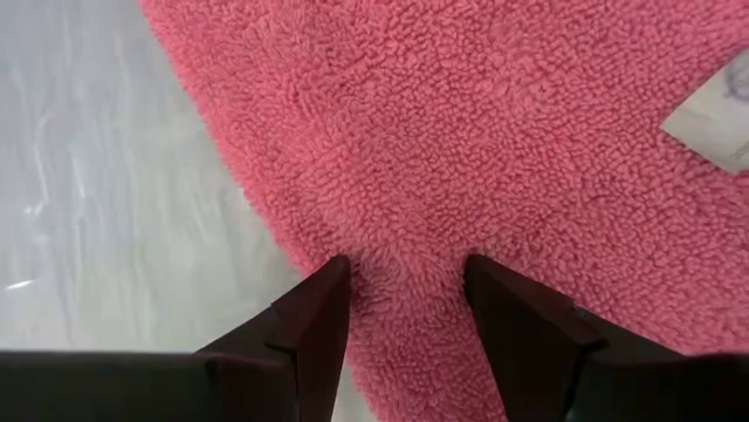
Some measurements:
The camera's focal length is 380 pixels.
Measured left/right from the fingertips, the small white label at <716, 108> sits 7.5 cm to the right.
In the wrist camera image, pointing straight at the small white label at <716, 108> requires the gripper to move up.
